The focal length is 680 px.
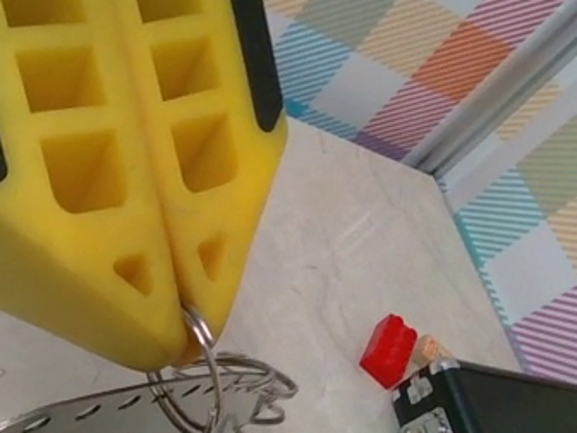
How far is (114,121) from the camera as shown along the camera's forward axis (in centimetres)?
8.8

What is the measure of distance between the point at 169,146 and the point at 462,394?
1.488 feet

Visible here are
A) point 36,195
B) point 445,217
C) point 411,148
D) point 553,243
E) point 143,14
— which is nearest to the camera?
point 36,195

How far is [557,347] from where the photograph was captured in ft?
2.412

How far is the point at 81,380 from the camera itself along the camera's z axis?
1.266ft

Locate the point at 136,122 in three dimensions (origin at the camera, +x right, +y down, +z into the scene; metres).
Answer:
(-0.021, -0.013, 0.091)

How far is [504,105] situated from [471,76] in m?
0.054

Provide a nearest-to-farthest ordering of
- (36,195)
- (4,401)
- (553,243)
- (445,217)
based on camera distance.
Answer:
(36,195) → (4,401) → (553,243) → (445,217)

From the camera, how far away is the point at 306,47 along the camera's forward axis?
0.775m

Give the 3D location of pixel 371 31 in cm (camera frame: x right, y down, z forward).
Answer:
(8.8, -20.2, 78.0)

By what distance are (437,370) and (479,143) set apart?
45.6cm

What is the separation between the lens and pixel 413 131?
911 millimetres

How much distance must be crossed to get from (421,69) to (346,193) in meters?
0.206

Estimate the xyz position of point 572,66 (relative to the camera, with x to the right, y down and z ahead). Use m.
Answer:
(0.319, -0.168, 0.831)

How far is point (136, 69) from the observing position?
0.300ft

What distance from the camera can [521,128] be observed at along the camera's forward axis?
0.861 meters

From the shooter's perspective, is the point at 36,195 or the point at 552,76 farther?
the point at 552,76

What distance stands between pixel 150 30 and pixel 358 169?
69.6cm

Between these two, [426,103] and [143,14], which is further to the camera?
[426,103]

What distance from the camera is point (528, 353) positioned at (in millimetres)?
758

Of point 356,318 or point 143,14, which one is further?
point 356,318

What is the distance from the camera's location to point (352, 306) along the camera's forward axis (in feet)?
1.979

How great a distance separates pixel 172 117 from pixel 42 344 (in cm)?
33.2
